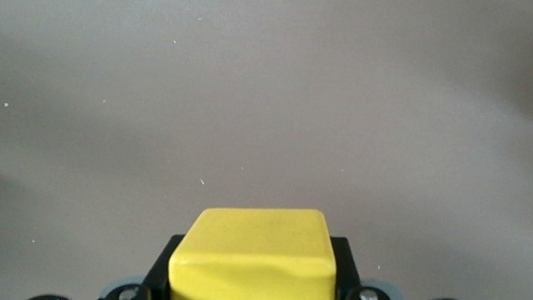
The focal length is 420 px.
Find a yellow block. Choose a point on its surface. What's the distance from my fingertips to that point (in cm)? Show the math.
Where the fingertips would meet: at (262, 259), depth ≈ 16.4 cm
Yellow block: at (251, 270), depth ≈ 12.5 cm
Forward = object depth - fingertip depth = 12.5 - 16.4 = -3.9 cm
Right of the fingertips ≈ -0.1 cm
Down from the fingertips ≈ -1.1 cm
Total distance = sqrt(forward^2 + right^2 + down^2) = sqrt((-3.9)^2 + (-0.1)^2 + (-1.1)^2) = 4.1 cm
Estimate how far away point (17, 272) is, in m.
0.440
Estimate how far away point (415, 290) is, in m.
0.422
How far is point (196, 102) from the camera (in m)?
0.420
